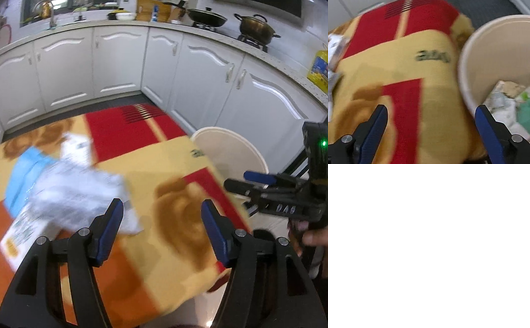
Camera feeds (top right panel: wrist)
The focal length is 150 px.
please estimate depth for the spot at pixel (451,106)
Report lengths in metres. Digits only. 0.171
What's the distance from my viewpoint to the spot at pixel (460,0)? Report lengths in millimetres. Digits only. 1090
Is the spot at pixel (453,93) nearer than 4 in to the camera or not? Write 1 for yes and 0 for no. 0
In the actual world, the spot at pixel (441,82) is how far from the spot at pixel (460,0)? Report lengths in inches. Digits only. 45.0
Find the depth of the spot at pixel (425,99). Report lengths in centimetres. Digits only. 16.6
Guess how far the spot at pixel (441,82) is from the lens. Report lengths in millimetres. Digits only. 178
